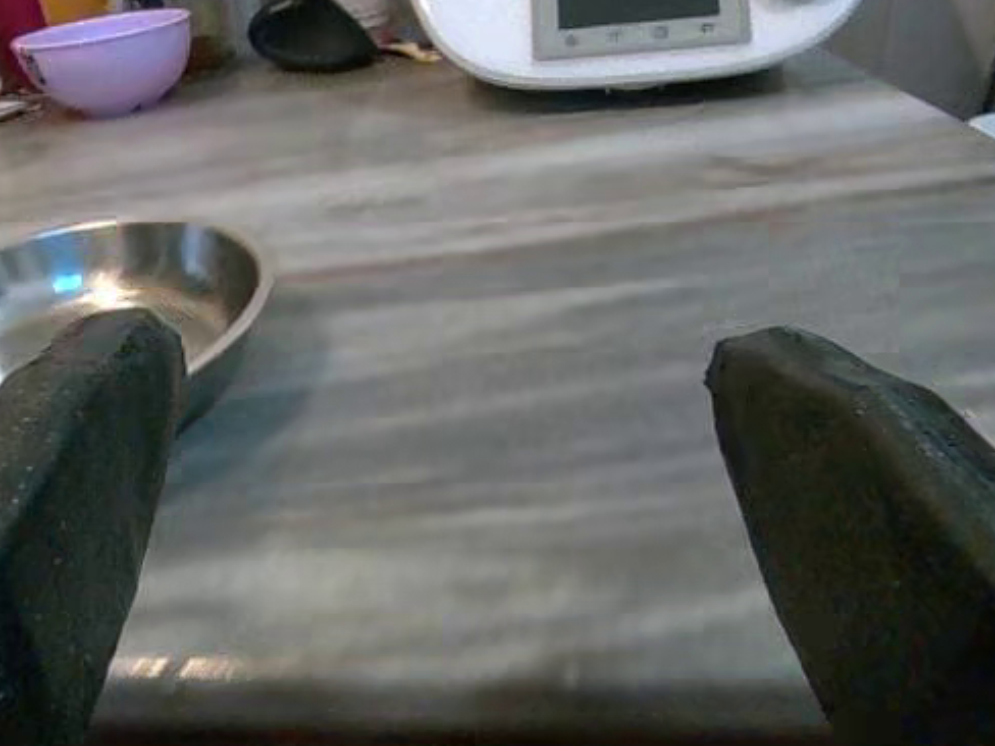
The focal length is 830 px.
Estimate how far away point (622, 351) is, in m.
0.263
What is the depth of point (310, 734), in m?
0.175
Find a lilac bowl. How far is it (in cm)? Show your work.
Pixel: (102, 66)
Edges: (32, 81), (188, 51)
Apparent span = √((188 − 32)² + (81 − 51)²) = 159 px
Physical span ≈ 12.1 cm
Depth = focal length × physical span / apparent span = 830 × 12.1 / 159 = 63.2 cm
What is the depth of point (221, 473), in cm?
23.3
